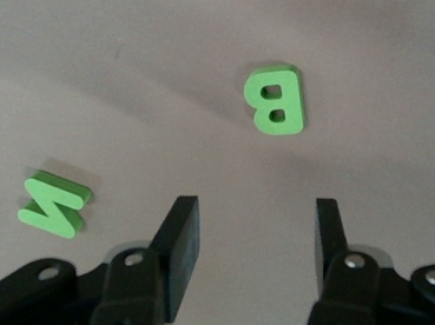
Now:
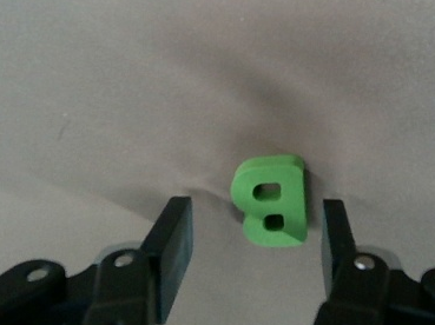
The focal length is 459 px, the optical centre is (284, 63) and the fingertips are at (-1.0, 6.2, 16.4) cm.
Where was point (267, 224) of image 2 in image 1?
[272, 117]
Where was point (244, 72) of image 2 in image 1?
[251, 1]
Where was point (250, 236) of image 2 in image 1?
[259, 126]
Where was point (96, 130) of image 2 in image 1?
[143, 50]
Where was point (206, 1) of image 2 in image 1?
out of view
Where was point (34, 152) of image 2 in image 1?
[99, 68]
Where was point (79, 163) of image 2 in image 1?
[132, 75]
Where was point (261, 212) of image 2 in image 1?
[267, 108]
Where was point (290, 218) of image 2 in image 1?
[290, 112]
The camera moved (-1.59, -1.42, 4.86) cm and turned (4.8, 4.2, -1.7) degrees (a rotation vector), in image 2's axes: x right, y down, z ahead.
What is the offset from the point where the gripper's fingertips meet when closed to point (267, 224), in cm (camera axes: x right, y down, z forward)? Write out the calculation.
In image 1: (272, 117)
Lens distortion: small
Without the rotation = (272, 117) rotated by (-4.8, -4.2, 1.7) degrees = (236, 156)
Shift in y = 156 − 224 = -68 px
Pixels from centre = 156 − 63 = 93 px
Depth = (focal length × move down − pixels from centre × move ahead) / shift = (459 × (-1.42) − 93 × 4.86) / (-68) = (-651.78 − 451.98) / (-68) = -1103.76 / (-68) = 16.2 cm
Right of the camera = (x − centre x) × depth / focal length = (267 − 284) × 16.2 / 459 = -0.6 cm
Down from the camera = (y − centre y) × depth / focal length = (224 − 63) × 16.2 / 459 = 5.7 cm
Offset = (right, down, depth) − fingertips = (-0.6, 5.7, 16.2) − (-1.0, 6.2, 16.4) = (0.4, -0.5, -0.2) cm
Between the fingers? yes
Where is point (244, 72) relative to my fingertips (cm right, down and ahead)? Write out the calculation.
In image 1: (251, 1)
Lens distortion: small
Without the rotation = (251, 1) rotated by (-4.8, -4.2, 1.7) degrees = (219, 38)
Shift in y = 38 − 72 = -34 px
Pixels from centre = 38 − 63 = -25 px
Depth = (focal length × move down − pixels from centre × move ahead) / shift = (459 × (-1.42) − (-25) × 4.86) / (-34) = (-651.78 − (-121.5)) / (-34) = -530.28 / (-34) = 15.6 cm
Right of the camera = (x − centre x) × depth / focal length = (244 − 284) × 15.6 / 459 = -1.4 cm
Down from the camera = (y − centre y) × depth / focal length = (72 − 63) × 15.6 / 459 = 0.3 cm
Offset = (right, down, depth) − fingertips = (-1.4, 0.3, 15.6) − (-1.0, 6.2, 16.4) = (-0.4, -5.9, -0.8) cm
Between the fingers? no
